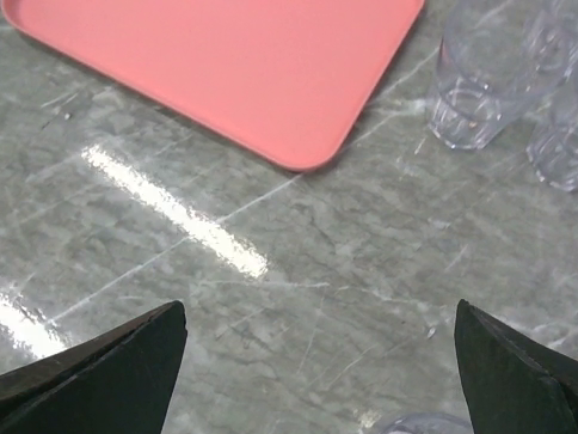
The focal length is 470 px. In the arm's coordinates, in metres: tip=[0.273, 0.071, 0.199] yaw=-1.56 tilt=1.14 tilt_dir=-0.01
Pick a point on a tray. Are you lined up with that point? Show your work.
Tray: at (272, 57)
Spot straight below the gripper: (316, 351)
Offset right in the image ≈ -0.039 m
Offset up in the image ≈ 0.238 m
Image right, in the arm's axes = (cos(yaw), sin(yaw)) = (cos(-1.56), sin(-1.56)) = (0.011, -1.000)
Image up, in the arm's axes = (-sin(yaw), cos(yaw)) = (1.000, 0.011)
Move = offset right × image right + offset up × image up = -0.039 × (0.011, -1.000) + 0.238 × (1.000, 0.011) = (0.238, 0.042) m
New position = tip + move = (0.273, 0.071) + (0.238, 0.042) = (0.511, 0.113) m
Length of the move = √(0.238² + 0.042²) = 0.242 m
Lined up (within 0.02 m)? 0.242 ≥ 0.02, so no
